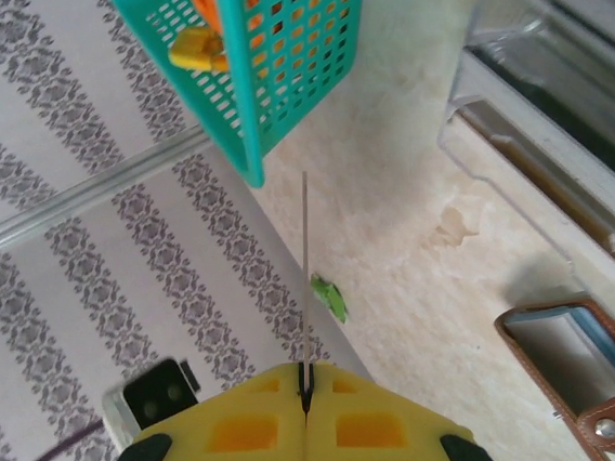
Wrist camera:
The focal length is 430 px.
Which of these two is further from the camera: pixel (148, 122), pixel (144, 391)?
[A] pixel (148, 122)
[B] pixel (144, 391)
[A] pixel (148, 122)
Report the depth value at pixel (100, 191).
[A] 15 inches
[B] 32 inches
[B] 32 inches
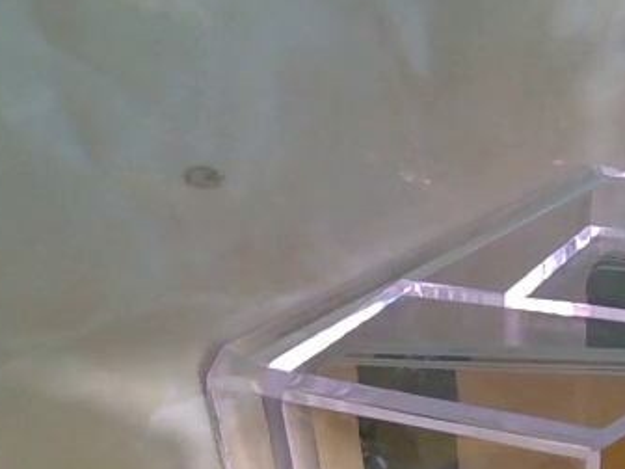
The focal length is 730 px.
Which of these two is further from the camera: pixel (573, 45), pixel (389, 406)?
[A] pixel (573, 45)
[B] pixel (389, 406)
[A] pixel (573, 45)
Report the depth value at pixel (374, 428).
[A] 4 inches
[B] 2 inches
[A] 4 inches
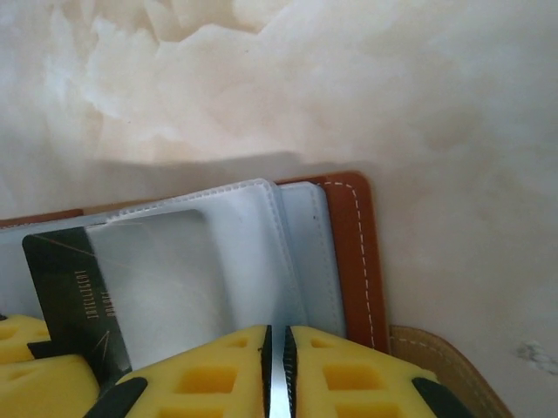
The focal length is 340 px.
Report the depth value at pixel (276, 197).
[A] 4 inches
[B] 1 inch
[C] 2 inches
[A] 4 inches
